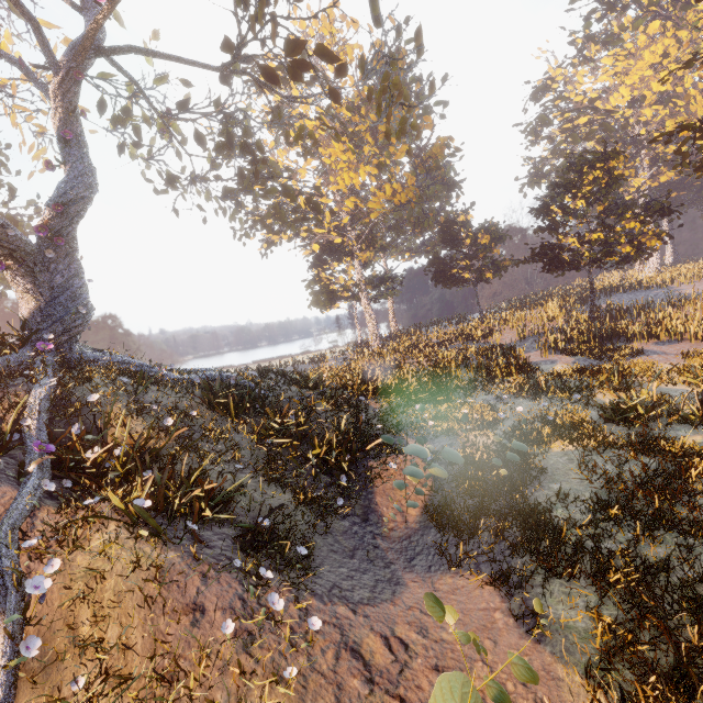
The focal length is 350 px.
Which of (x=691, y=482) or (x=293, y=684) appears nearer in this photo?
(x=293, y=684)

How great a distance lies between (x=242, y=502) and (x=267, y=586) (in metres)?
2.19

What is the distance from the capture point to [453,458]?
26.2ft

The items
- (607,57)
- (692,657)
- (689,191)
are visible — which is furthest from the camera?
(689,191)

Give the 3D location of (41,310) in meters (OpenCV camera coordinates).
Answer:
(-9.79, -1.30, 11.09)

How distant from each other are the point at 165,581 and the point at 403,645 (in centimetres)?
375

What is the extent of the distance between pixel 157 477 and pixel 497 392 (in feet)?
45.7

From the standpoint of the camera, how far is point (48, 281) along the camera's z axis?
1144cm

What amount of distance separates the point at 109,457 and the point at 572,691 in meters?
8.59

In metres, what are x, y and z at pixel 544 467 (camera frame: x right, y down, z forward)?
(5.32, 3.20, 9.70)

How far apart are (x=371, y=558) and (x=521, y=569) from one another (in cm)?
298

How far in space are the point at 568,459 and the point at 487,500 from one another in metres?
2.85

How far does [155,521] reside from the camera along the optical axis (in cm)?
552

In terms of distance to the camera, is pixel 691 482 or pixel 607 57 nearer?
pixel 691 482

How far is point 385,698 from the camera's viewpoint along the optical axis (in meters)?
4.68

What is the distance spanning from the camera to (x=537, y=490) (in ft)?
29.2

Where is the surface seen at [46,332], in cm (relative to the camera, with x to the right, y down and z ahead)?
(-940, -59, 1084)

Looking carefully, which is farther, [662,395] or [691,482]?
[662,395]

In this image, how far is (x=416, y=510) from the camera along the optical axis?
9.22 meters

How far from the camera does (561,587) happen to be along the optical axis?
636 centimetres

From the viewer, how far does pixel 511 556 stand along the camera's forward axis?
724 cm

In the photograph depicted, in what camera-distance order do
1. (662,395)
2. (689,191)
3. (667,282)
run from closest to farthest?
1. (662,395)
2. (667,282)
3. (689,191)

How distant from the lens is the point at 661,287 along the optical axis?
33469 millimetres
